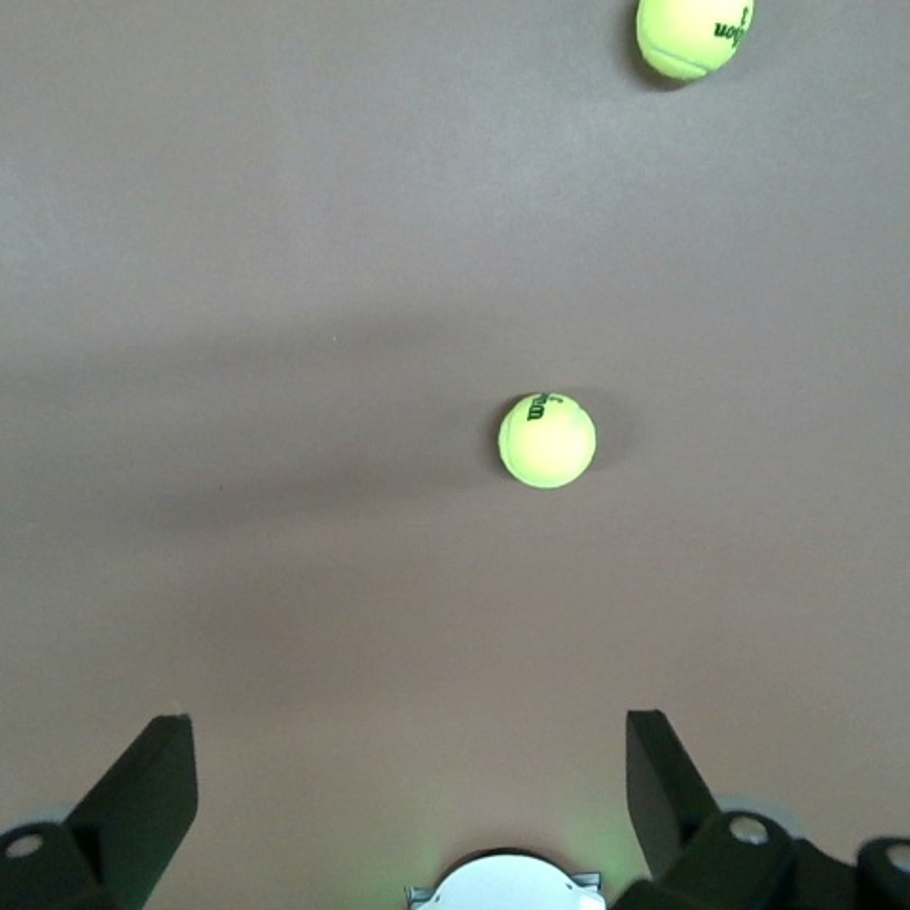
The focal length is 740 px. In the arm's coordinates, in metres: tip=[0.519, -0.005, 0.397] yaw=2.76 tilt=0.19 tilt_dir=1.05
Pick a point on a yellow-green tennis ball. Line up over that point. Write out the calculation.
Yellow-green tennis ball: at (545, 440)
Going straight down, the gripper lands at: (453, 379)
Gap right in the image ≈ 0.063 m
Gap up in the image ≈ -0.034 m
Image right, in the arm's axes = (cos(yaw), sin(yaw)) = (cos(2.76), sin(2.76)) = (-0.928, 0.372)
Image up, in the arm's axes = (-sin(yaw), cos(yaw)) = (-0.372, -0.928)
Move = gap right * image right + gap up * image up = 0.063 * (-0.928, 0.372) + (-0.034) * (-0.372, -0.928) = (-0.046, 0.055) m
Target = tip + move = (0.519, -0.005) + (-0.046, 0.055) = (0.473, 0.050) m
Distance to move = sqrt((-0.046)^2 + 0.055^2) = 0.072 m
Lined up before the move (within 0.02 m)? 0.072 >= 0.02, so no
